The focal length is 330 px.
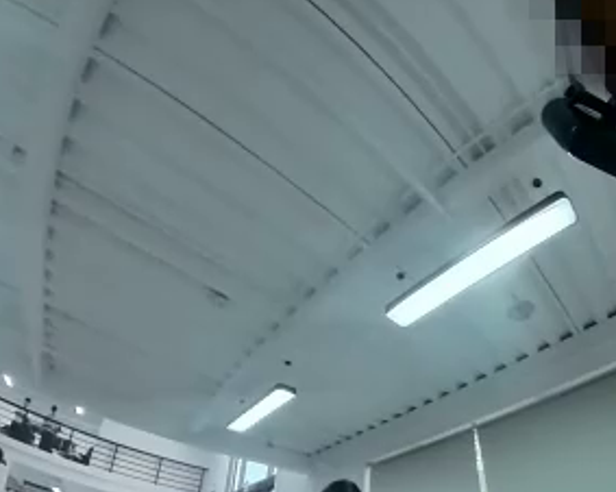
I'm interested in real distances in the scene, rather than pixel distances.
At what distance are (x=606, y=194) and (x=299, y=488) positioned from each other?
528.0 cm

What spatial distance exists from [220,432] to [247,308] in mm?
2514

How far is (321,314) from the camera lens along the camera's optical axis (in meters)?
2.344

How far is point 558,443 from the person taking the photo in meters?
1.928

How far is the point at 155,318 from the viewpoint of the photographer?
9.235ft

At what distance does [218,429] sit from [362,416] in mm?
1952

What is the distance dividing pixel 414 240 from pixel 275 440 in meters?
3.754

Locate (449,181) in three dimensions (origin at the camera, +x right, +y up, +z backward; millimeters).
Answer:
(724, 382, -1743)

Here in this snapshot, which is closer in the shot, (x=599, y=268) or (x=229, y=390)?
(x=599, y=268)

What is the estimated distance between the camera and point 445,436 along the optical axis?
9.257ft

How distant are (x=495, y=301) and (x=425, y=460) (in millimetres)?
2146

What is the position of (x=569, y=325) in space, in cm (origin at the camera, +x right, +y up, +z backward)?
(212.7, -51.7, -212.3)

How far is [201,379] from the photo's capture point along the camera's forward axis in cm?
333.7

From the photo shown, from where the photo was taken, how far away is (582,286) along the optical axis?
6.277 ft

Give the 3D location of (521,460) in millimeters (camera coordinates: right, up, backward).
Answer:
(1873, -1876, -2099)

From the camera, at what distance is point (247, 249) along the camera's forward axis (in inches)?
89.26

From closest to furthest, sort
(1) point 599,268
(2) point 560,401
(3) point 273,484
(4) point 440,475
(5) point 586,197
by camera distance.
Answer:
(5) point 586,197 → (1) point 599,268 → (2) point 560,401 → (4) point 440,475 → (3) point 273,484

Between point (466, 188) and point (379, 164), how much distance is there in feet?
1.533

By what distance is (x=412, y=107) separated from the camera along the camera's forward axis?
1603 millimetres

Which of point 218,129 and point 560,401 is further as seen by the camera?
point 560,401

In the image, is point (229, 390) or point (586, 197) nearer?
point (586, 197)

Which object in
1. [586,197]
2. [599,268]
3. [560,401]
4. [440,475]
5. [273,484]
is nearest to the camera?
[586,197]

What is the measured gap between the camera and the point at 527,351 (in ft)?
7.967
